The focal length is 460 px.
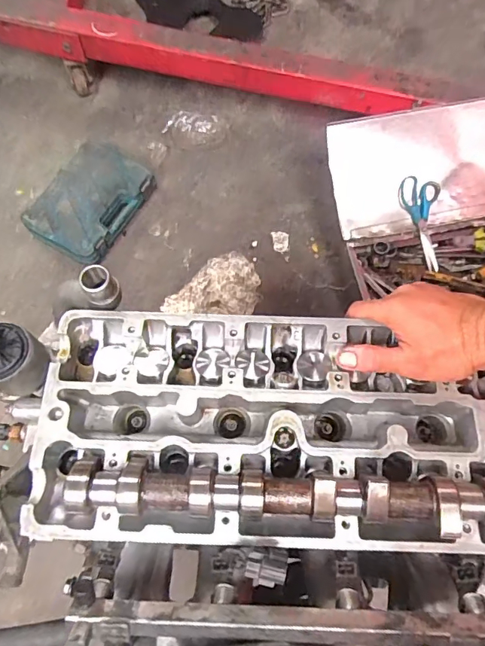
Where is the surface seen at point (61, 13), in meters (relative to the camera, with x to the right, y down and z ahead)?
(-0.409, -0.699, 1.037)

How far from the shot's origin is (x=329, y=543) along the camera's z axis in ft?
1.150

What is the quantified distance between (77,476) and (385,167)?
0.858m

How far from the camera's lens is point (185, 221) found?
1.106 metres

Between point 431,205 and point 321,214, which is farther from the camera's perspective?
point 321,214

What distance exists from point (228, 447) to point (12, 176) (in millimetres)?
1043

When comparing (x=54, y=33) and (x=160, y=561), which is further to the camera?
(x=54, y=33)

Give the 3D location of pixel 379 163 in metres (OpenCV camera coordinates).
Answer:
(0.284, -0.331, 0.954)

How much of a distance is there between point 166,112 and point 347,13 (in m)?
0.638

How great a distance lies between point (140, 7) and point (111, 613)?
1.520 metres

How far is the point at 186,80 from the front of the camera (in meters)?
1.138

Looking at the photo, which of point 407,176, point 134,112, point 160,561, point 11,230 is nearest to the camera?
point 160,561

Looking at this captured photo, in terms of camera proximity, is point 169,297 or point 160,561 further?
point 169,297

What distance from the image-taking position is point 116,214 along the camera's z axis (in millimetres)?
1059

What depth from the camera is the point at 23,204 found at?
1103 millimetres

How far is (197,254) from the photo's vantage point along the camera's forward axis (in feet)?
3.522

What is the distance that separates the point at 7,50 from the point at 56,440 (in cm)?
126.4

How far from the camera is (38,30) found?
1.056 meters

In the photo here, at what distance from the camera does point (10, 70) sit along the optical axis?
1.231 meters

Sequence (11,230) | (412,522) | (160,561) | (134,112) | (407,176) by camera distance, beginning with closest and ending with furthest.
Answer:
(412,522) < (160,561) < (407,176) < (11,230) < (134,112)

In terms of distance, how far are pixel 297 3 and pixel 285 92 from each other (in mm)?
462

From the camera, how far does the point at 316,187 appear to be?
112.2cm

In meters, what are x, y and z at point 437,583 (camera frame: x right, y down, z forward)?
(0.164, 0.218, 0.385)
